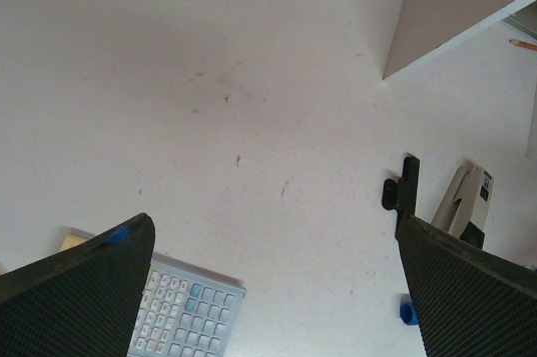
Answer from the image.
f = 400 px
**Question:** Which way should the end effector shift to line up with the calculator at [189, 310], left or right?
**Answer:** Left, no doubt.

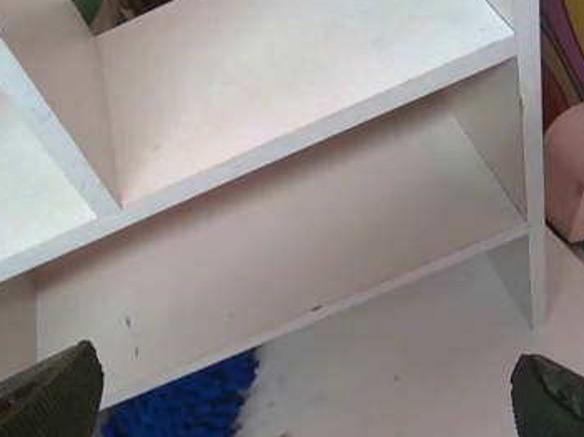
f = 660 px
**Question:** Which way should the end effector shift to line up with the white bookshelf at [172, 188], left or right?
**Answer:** Left, no doubt.

